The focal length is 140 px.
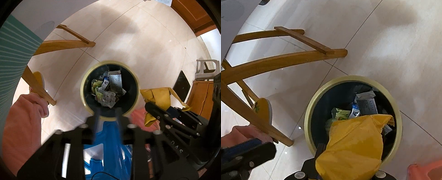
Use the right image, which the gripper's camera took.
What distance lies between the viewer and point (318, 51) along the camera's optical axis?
526mm

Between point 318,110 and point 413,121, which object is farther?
point 413,121

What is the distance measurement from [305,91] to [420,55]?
58.6 cm

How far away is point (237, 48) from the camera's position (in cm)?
128.6

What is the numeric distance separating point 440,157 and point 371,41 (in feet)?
1.980

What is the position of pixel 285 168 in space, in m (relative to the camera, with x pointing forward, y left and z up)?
(0.706, 0.289, -0.457)

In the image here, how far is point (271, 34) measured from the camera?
0.663 meters

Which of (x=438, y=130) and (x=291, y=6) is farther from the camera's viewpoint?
(x=291, y=6)

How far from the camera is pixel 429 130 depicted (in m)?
0.440

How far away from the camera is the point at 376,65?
0.589 m

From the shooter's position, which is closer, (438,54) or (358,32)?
(438,54)

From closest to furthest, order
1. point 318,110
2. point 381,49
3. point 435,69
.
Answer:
point 318,110 → point 435,69 → point 381,49

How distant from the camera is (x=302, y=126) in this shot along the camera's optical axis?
696 mm

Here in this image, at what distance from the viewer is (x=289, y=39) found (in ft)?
2.857

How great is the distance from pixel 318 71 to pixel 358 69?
0.207 metres

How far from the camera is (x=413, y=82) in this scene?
506 millimetres

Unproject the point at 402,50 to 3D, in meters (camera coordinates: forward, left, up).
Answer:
(0.550, -0.308, 0.185)

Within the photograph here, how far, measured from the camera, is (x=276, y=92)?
0.829 meters

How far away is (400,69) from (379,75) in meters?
0.092

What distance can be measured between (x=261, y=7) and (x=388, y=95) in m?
1.674

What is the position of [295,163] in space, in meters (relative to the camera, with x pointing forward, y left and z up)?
(0.676, 0.204, -0.399)

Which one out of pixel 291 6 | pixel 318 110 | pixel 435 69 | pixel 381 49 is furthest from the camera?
pixel 291 6

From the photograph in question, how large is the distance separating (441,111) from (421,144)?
16.0cm
